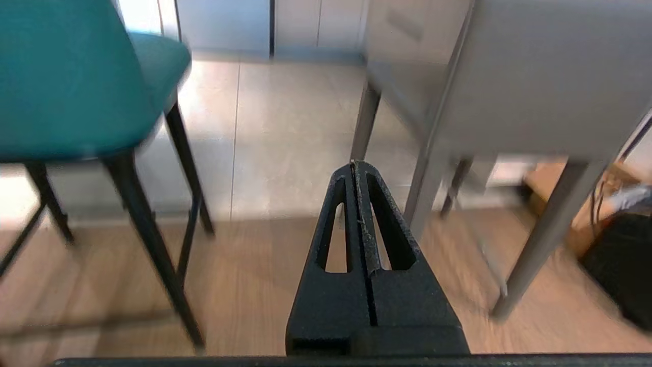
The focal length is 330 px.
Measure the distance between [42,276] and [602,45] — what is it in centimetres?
131.6

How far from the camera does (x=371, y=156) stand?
1.562 meters

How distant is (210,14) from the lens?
2222mm

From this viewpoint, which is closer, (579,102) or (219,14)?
(579,102)

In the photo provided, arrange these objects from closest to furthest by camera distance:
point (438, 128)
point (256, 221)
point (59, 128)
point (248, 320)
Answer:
point (59, 128), point (438, 128), point (248, 320), point (256, 221)

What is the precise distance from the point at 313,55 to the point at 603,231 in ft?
7.244

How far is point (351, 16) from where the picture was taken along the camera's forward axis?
8.186 ft

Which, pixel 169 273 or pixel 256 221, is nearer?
pixel 169 273

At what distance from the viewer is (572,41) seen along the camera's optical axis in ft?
1.500

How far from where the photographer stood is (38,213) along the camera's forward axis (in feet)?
2.640

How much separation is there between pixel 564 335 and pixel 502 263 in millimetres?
255

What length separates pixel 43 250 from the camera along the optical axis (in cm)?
93.8

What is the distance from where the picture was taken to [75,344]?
756mm

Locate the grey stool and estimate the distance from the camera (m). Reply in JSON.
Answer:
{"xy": [509, 76], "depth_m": 0.477}

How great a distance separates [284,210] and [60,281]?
66.7 cm

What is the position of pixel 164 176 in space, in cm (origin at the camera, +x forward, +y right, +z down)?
(126.5, -63.3, -3.4)

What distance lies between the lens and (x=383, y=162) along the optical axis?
4.984 ft

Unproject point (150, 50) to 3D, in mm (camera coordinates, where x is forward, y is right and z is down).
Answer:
(576, -314, -237)
